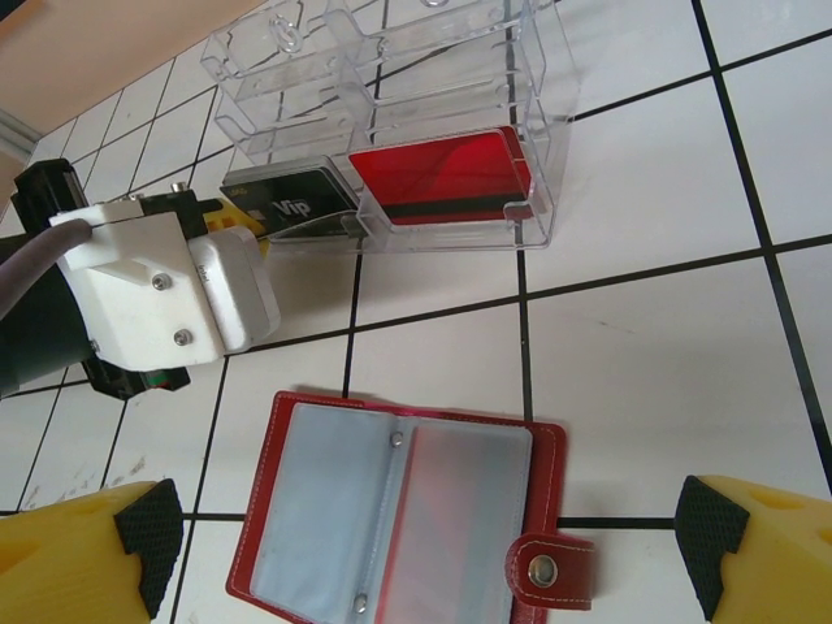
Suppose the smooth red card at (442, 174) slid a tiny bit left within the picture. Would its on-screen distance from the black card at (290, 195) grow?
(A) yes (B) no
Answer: (B) no
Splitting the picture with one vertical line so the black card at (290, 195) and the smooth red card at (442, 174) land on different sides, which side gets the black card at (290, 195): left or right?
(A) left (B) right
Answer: (A) left
